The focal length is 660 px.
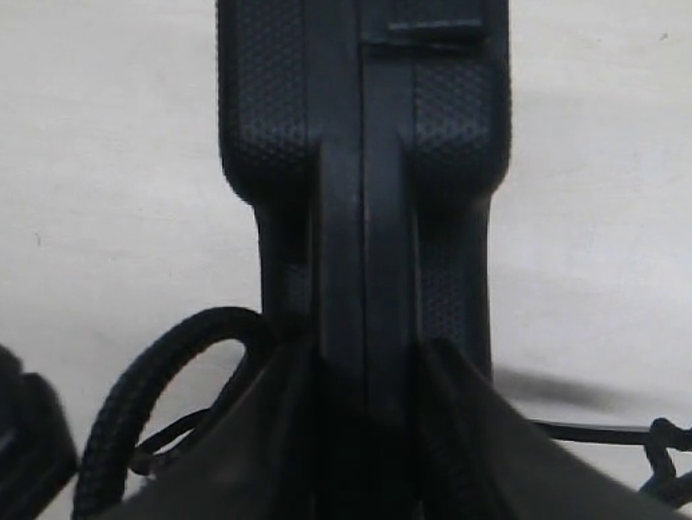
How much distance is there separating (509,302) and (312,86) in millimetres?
232

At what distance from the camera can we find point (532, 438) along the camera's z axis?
82mm

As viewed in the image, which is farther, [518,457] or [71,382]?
[71,382]

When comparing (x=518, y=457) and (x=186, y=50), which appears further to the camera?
(x=186, y=50)

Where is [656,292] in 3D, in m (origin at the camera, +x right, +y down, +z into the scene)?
(0.147, 0.015, 0.318)

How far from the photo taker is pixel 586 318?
0.32 m

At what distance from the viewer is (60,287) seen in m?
0.34

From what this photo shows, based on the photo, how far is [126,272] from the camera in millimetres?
338

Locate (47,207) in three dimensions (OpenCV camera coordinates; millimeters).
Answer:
(-155, -28, 342)

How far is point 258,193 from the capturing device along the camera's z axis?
0.12 meters

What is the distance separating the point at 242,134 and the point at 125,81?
256mm

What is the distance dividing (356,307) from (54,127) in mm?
288

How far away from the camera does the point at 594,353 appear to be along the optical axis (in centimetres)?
32.0

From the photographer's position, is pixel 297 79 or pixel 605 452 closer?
pixel 297 79

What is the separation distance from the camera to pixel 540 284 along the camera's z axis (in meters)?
0.32

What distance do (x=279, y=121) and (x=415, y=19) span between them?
2.9 centimetres

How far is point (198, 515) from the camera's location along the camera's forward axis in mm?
66
